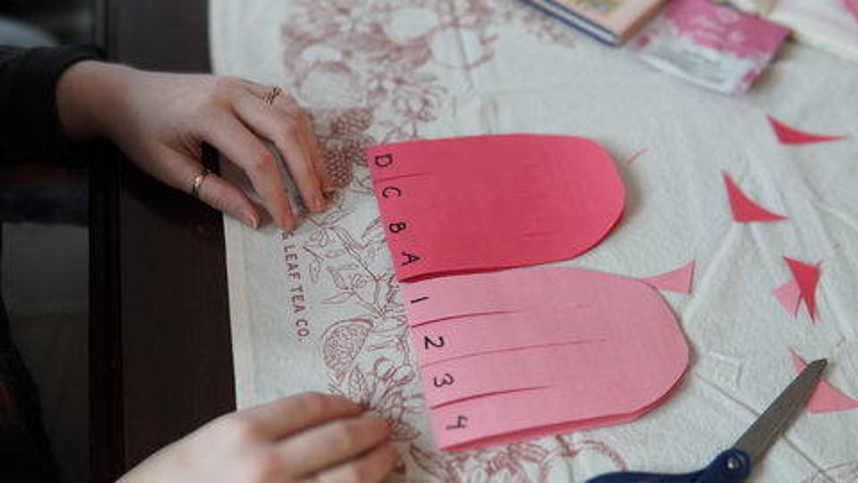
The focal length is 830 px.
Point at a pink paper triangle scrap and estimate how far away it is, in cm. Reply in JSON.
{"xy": [798, 135], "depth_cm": 56.2}
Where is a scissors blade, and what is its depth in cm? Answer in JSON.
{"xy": [780, 412], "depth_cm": 44.0}
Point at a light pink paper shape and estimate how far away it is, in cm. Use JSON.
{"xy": [540, 353], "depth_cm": 44.6}
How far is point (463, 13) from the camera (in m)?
0.618
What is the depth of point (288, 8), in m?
0.609
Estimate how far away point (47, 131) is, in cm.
50.3
